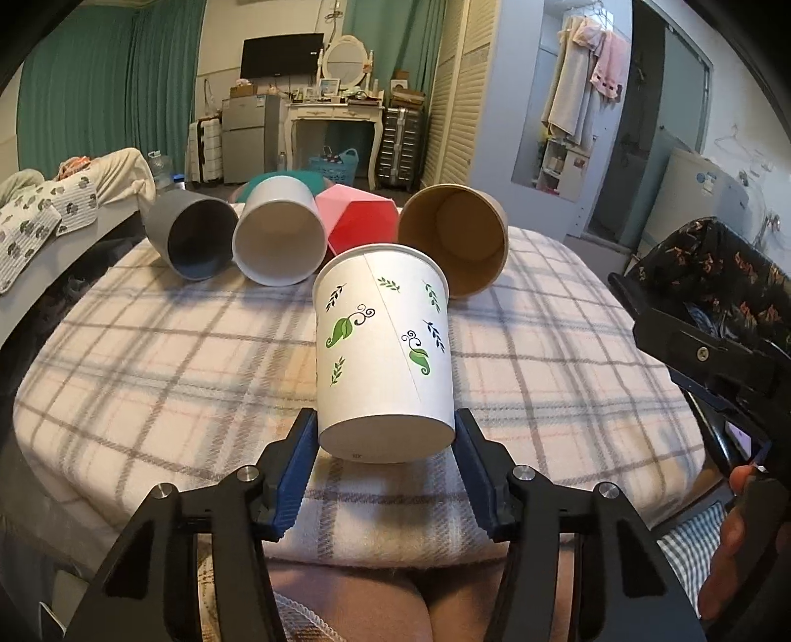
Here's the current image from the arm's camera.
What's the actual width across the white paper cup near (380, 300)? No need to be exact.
about 2 inches

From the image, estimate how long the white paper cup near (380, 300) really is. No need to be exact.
about 4 inches

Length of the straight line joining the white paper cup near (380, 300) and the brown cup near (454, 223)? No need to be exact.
about 8 inches

